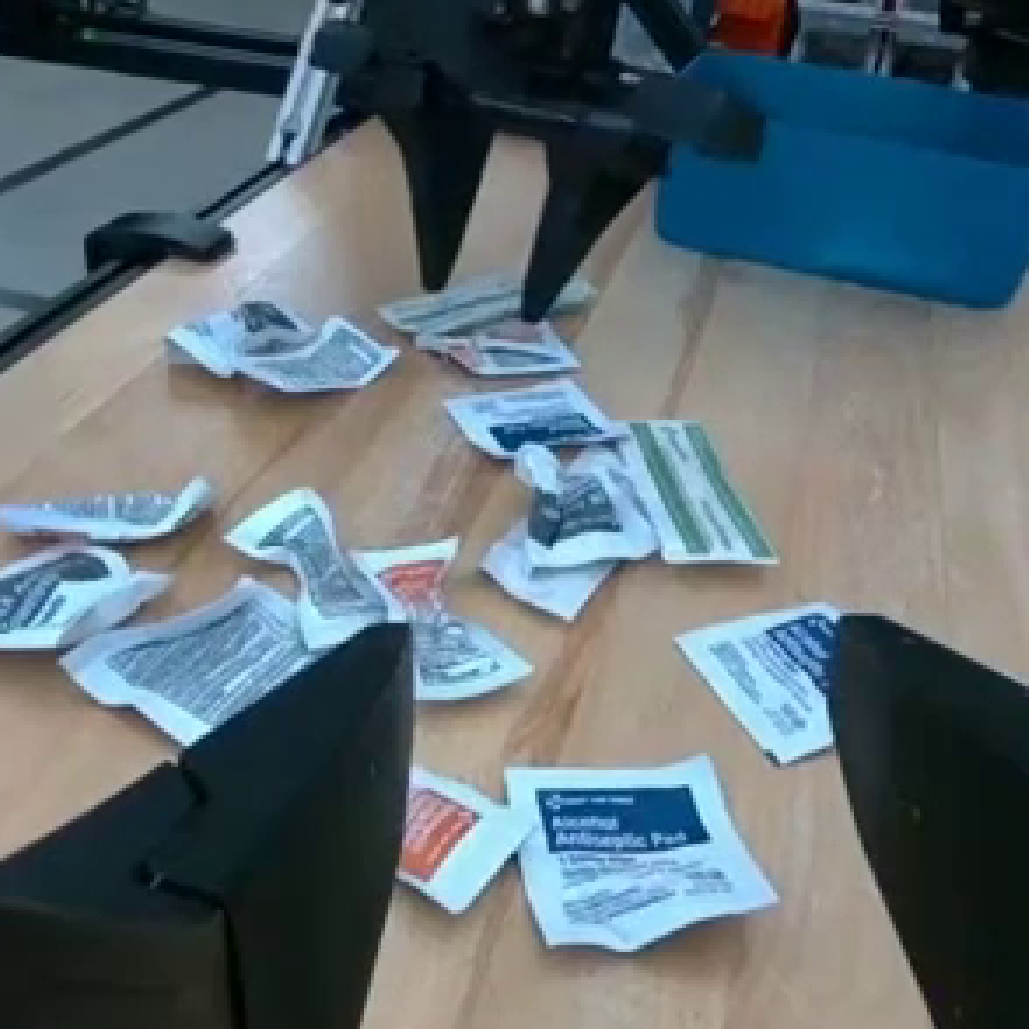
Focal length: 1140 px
Edge to edge, how wide is the small white packet at [638, 866]?
1.9 in
distance camera the small white packet at [638, 866]
9.6 in
